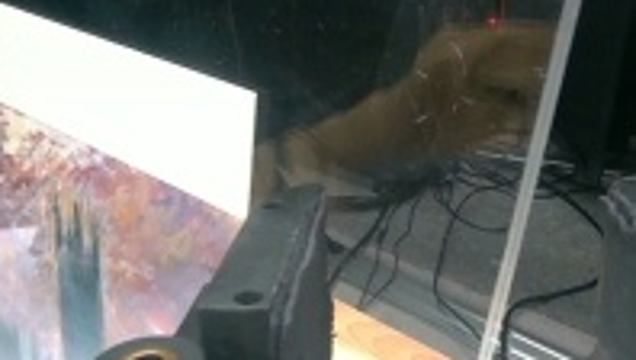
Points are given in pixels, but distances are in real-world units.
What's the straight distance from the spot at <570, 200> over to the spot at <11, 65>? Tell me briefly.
Roughly 1.73 m in a straight line.
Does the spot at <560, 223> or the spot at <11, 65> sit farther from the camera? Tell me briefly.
The spot at <560, 223>.
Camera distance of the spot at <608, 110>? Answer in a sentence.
I'd say 1.52 m.
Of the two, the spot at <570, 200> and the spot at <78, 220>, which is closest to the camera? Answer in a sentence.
The spot at <78, 220> is nearer.
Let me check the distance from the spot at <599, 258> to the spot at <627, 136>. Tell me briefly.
approx 0.49 m
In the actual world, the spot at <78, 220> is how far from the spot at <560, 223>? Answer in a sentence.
My estimate is 1.63 m.
